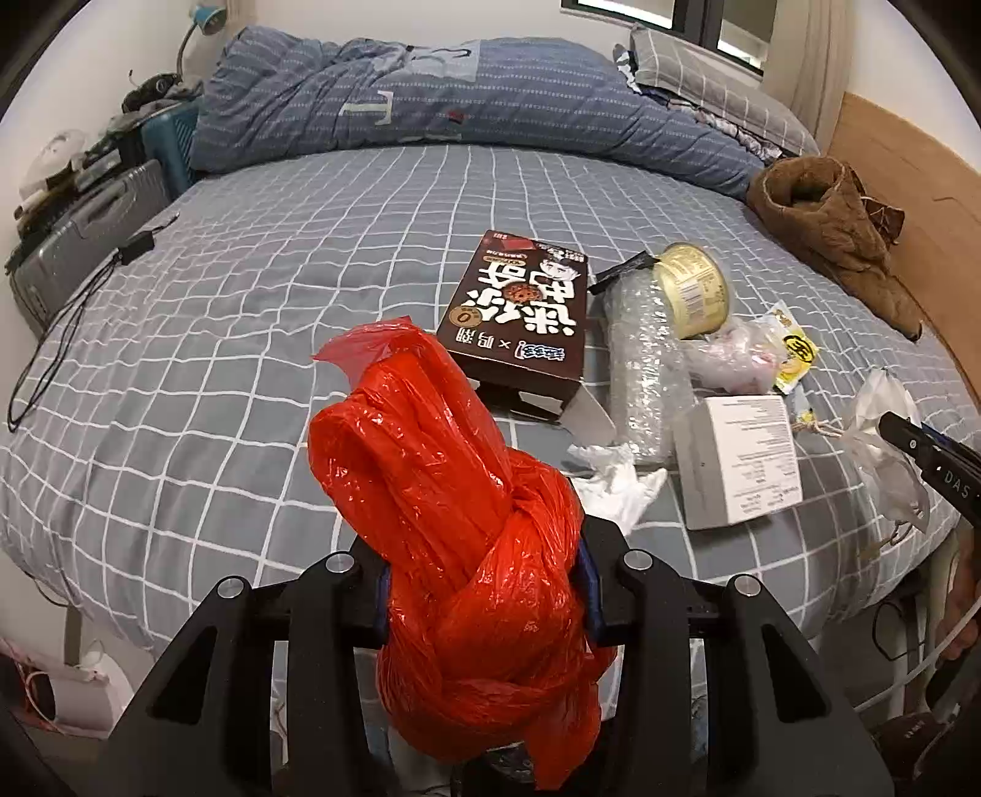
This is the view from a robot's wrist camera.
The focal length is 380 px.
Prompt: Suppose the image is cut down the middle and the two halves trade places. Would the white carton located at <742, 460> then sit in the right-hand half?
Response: no

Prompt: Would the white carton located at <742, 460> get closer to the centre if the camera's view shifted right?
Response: yes

